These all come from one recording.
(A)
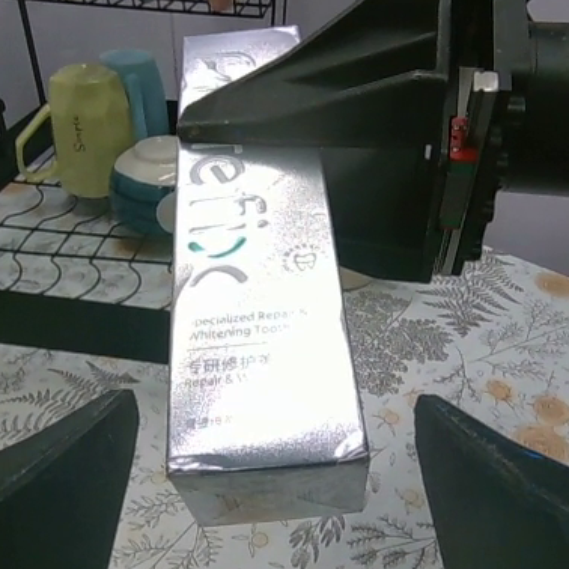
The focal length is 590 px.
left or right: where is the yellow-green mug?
Left
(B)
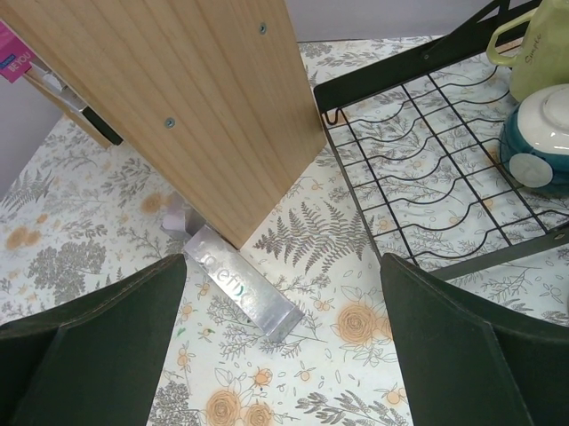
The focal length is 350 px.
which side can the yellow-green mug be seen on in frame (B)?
Right
